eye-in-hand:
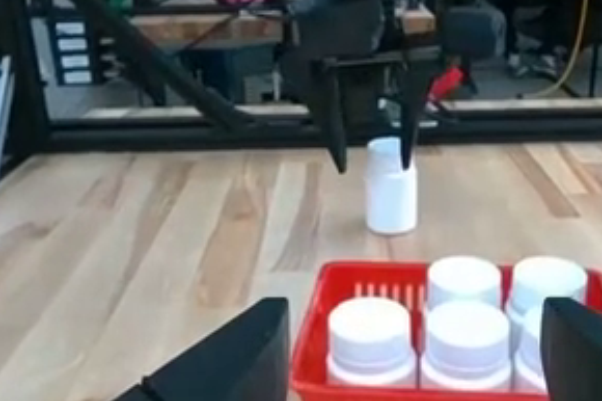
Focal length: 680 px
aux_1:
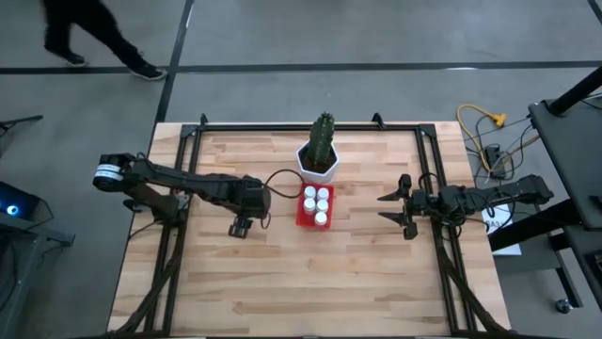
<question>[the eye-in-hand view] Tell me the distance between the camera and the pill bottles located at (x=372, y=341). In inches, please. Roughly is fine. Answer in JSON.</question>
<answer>{"result_in": 11}</answer>
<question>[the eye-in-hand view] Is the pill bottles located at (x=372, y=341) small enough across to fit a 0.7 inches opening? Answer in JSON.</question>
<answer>{"result": false}</answer>
